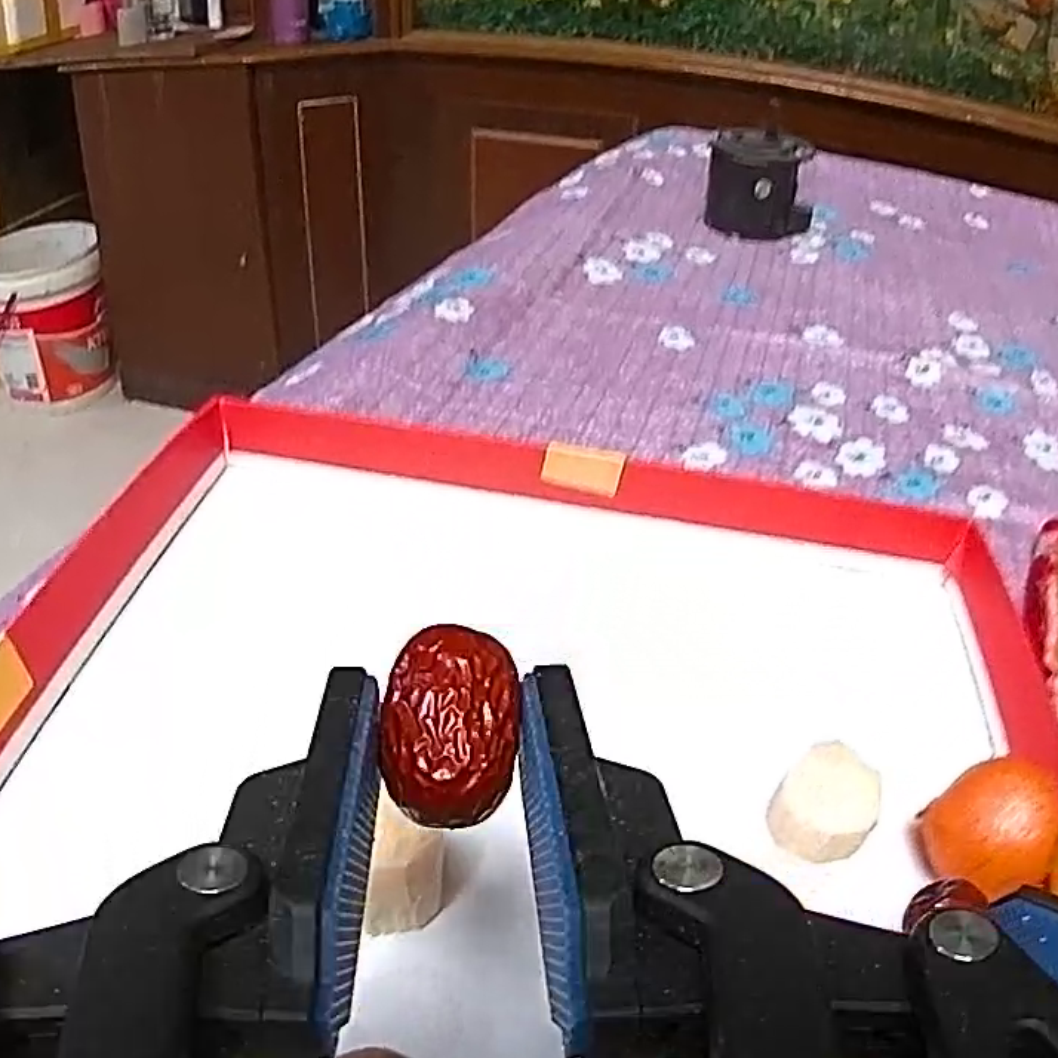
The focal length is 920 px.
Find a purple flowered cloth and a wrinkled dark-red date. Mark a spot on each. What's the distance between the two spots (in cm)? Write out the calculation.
Purple flowered cloth: pixel (931, 351), depth ~ 42.4 cm
Wrinkled dark-red date: pixel (445, 740), depth ~ 11.1 cm
Difference across the image ~ 26.8 cm
Depth difference = 42.4 - 11.1 = 31.3 cm
Straight-line distance = sqrt(difference across the image**2 + depth difference**2) = sqrt(26.8**2 + 31.3**2) = 41.2 cm
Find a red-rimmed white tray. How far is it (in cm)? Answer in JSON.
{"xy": [732, 626], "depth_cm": 25.4}
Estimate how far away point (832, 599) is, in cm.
26.3
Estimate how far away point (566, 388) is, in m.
0.391
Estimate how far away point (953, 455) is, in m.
0.346
